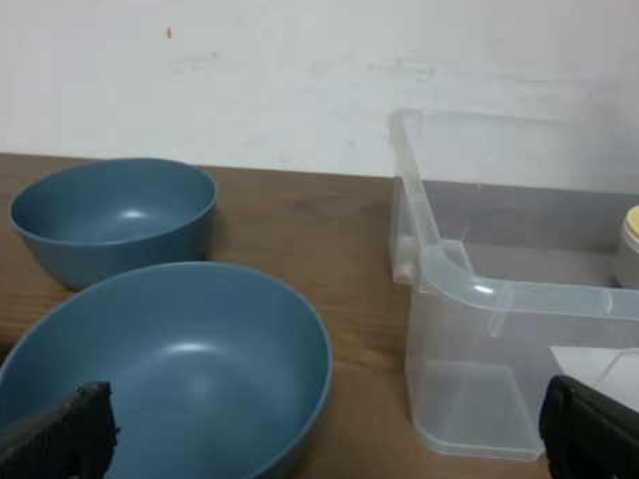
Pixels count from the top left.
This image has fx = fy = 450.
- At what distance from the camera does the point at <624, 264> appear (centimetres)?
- 38.9 centimeters
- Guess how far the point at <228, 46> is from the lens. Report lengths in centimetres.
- 53.2 centimeters
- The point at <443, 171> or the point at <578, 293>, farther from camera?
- the point at <443, 171>
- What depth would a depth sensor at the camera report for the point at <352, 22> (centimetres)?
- 51.4 centimeters
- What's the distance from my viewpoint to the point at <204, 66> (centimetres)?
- 54.5 centimeters
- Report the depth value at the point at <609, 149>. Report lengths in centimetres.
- 40.7 centimeters
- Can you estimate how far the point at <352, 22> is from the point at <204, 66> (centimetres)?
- 18.4 centimeters
